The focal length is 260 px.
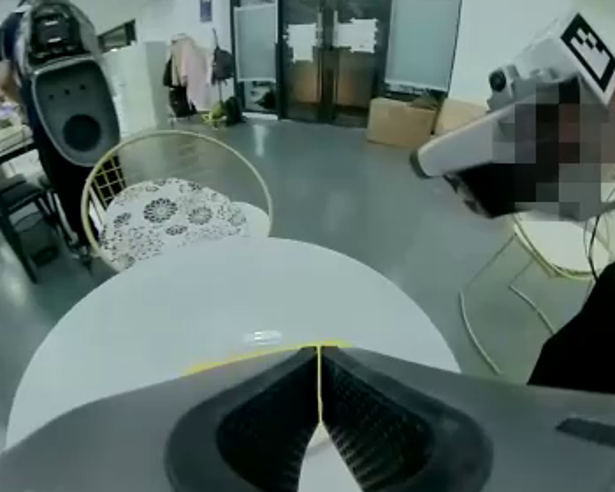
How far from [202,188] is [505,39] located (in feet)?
11.618

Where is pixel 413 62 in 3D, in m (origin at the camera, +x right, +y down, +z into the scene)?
(1.416, -2.425, 2.886)

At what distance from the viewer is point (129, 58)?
3.476m

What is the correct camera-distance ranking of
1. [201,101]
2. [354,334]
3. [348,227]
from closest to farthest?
[354,334], [348,227], [201,101]

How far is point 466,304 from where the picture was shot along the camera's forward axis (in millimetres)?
1132

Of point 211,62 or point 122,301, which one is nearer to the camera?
point 122,301

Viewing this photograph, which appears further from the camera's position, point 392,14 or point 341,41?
point 341,41

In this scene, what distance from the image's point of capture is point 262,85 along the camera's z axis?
3.844 meters

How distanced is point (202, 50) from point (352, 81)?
7.717ft

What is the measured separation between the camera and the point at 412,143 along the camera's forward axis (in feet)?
9.562

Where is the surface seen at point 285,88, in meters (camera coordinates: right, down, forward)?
(-0.365, -2.500, 3.786)

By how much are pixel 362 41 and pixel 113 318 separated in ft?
13.436

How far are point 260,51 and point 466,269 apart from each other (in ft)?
13.885

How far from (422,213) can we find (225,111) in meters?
3.414

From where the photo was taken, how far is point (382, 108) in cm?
286.6

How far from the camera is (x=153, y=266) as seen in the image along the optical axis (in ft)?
1.254

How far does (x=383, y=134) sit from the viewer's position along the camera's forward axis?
3.007 metres

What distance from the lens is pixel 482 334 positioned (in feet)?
3.274

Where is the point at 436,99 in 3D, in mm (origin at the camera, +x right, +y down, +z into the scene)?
(1735, -1945, 3008)

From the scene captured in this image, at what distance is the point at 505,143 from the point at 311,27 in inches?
169.51

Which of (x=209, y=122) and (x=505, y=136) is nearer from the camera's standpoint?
(x=505, y=136)

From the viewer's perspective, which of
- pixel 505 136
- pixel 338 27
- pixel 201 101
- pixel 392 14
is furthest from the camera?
pixel 201 101

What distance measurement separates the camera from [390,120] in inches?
113.74
